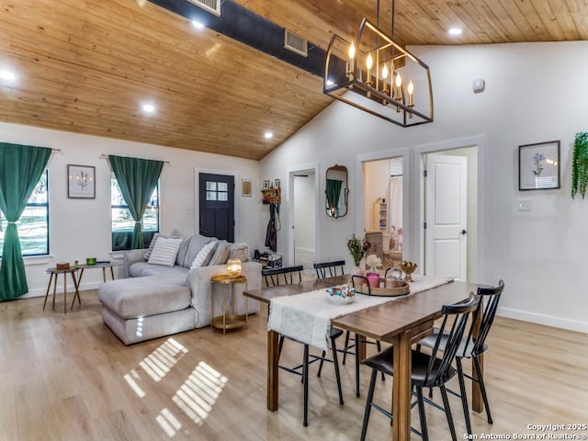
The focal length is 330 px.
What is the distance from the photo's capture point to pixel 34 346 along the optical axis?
3.02m

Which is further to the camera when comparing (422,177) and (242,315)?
(422,177)

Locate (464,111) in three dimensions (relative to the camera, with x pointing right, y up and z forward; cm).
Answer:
(214, 137, 412)

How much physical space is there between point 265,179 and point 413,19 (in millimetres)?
4380

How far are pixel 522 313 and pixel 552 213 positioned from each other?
3.80 feet

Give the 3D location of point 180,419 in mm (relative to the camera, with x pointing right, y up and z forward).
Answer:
(-677, -1187, 1962)

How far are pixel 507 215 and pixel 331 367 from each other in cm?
276

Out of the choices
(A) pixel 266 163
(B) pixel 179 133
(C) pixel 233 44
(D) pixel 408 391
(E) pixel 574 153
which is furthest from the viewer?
(A) pixel 266 163

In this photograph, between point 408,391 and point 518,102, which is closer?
point 408,391

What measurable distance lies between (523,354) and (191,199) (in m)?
5.60

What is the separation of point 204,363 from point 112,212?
3891mm

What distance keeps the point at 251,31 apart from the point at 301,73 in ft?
6.38

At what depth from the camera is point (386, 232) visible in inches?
302

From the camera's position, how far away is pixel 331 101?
5.74 metres

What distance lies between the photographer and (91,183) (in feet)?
17.4

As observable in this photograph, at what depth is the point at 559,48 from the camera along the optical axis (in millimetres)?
3447

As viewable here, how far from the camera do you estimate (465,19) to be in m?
3.33

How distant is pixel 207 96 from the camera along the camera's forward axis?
4840mm

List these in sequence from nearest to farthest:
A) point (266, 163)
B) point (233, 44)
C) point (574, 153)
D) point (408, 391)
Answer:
point (408, 391) < point (574, 153) < point (233, 44) < point (266, 163)

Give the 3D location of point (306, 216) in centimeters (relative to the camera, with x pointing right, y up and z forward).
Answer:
(31, 10, 823)

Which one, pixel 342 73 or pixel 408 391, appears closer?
pixel 408 391

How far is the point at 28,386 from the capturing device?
2.34m

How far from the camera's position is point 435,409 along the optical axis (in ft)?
6.78
